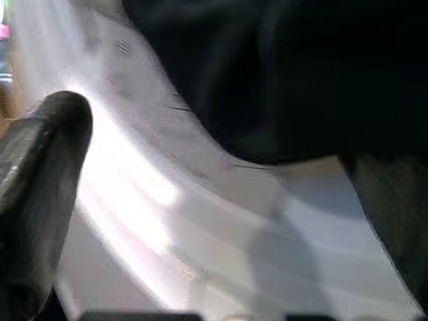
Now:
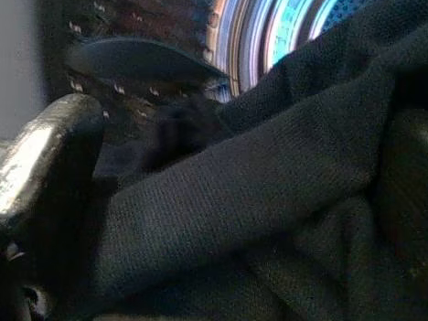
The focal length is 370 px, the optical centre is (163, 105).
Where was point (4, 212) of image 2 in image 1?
on the gripper
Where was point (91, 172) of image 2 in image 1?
on the gripper
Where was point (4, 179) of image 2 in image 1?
on the gripper
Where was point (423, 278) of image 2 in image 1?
on the gripper
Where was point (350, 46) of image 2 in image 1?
on the gripper
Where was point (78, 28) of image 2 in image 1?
out of view
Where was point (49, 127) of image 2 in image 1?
on the gripper
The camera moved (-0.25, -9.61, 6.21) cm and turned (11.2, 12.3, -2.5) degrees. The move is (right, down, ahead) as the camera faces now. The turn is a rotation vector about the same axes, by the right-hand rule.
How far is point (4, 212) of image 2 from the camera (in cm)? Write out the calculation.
In image 1: it moves with the camera, so can't triangulate
Depth ≈ 5.5 cm
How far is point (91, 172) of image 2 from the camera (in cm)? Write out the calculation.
In image 1: it moves with the camera, so can't triangulate
Depth ≈ 8.5 cm
